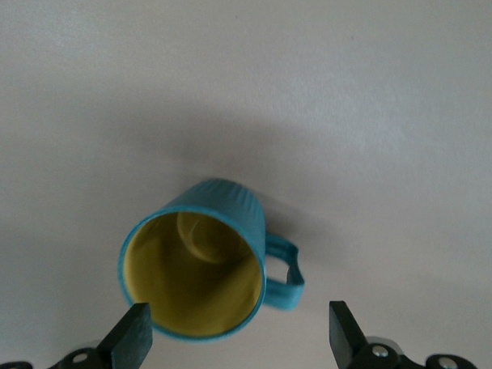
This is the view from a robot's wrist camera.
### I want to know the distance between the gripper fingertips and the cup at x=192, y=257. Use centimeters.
11

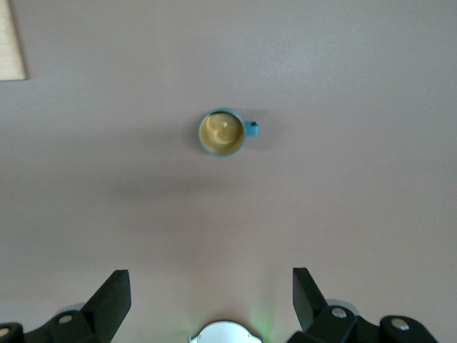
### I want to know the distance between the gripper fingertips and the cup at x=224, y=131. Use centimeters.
43

